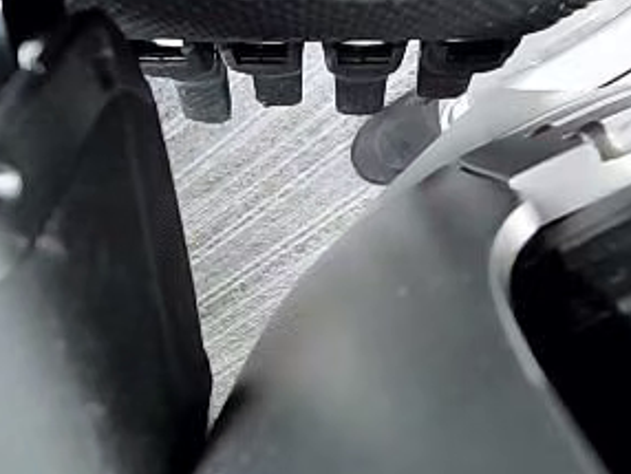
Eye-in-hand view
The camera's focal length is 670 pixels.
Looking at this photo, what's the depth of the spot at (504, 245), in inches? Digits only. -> 3.5
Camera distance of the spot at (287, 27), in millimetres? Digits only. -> 88
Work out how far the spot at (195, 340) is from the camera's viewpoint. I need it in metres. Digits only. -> 0.086
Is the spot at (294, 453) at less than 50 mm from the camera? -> No.
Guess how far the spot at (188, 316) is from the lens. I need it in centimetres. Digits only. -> 8.3
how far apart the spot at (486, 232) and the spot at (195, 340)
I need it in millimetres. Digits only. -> 42
